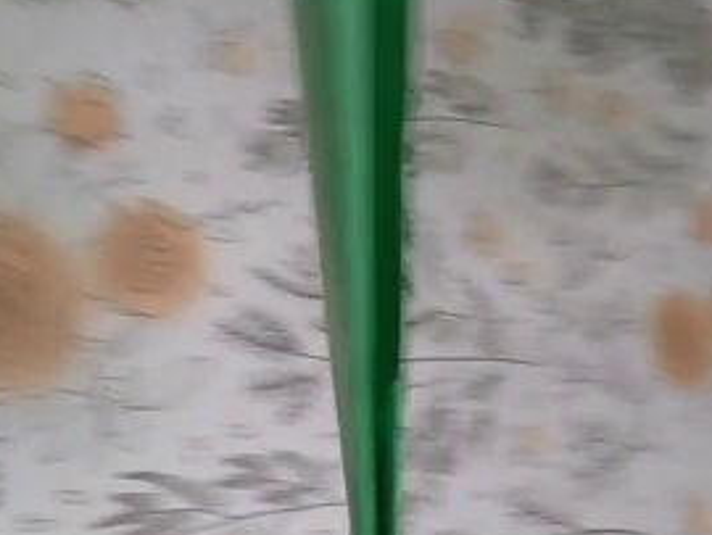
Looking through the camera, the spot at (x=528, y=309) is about 340 mm away.
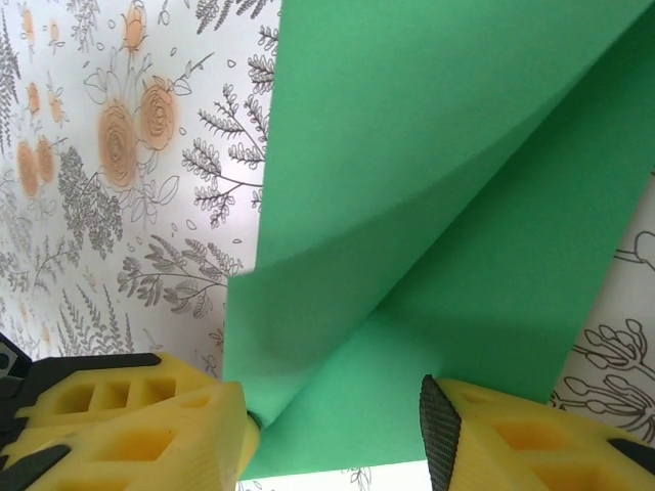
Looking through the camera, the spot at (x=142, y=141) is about 177 mm away.
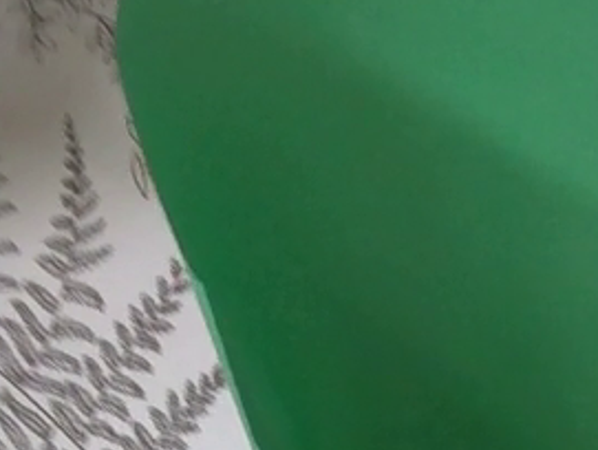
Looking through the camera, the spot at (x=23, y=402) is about 159 mm away.
